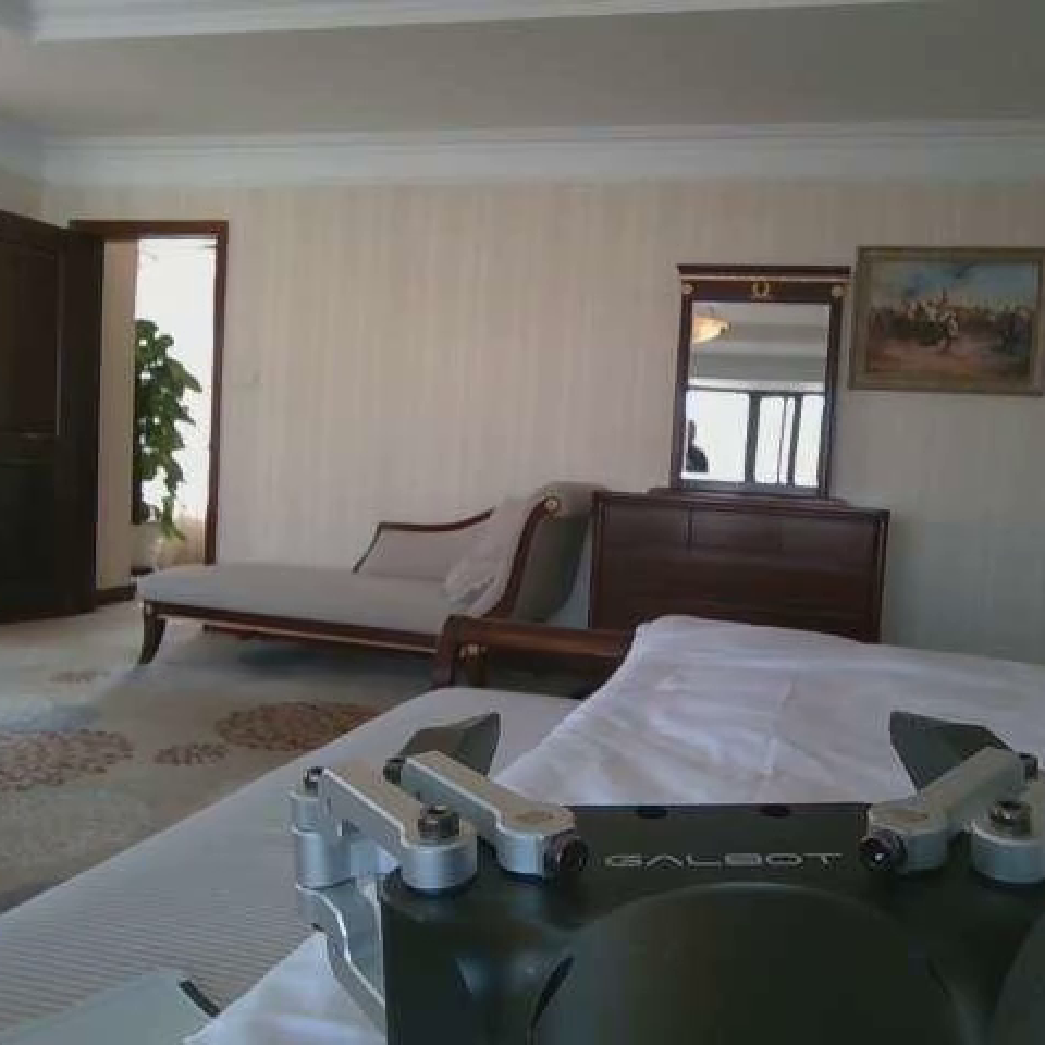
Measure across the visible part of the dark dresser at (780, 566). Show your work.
Actual size ≈ 112.4 cm
Endpoints: (594, 557), (883, 571)
Size in the image = √((883 − 594)² + (571 − 557)²) = 289 px
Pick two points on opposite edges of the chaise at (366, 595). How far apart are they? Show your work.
Actual size ≈ 191.1 cm
Endpoints: (143, 645), (581, 548)
Size in the image = √((581 − 143)² + (645 − 548)²) = 449 px
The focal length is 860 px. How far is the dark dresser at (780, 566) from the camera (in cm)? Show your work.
Depth = focal length × actual size / size in the image = 860 × 112.4 / 289 = 334.5 cm
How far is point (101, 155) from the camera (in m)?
4.324
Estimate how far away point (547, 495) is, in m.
3.225
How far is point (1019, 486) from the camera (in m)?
3.555
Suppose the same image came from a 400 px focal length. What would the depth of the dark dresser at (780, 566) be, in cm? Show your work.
Depth = focal length × actual size / size in the image = 400 × 112.4 / 289 = 155.6 cm
